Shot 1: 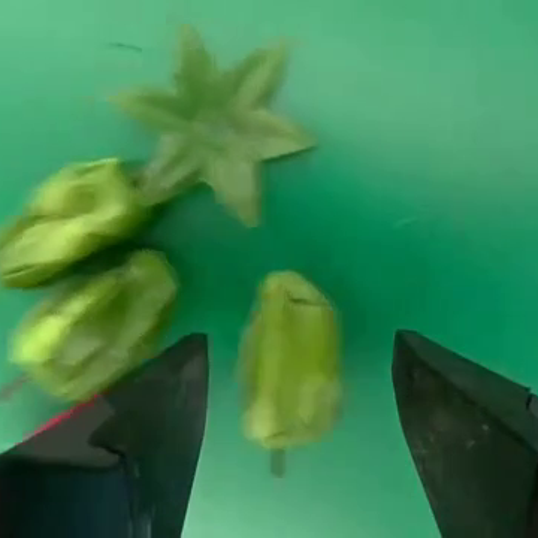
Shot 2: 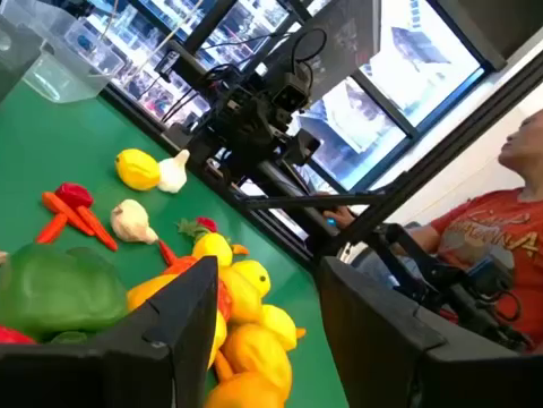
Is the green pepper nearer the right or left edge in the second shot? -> Left
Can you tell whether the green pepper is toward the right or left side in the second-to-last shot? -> Left
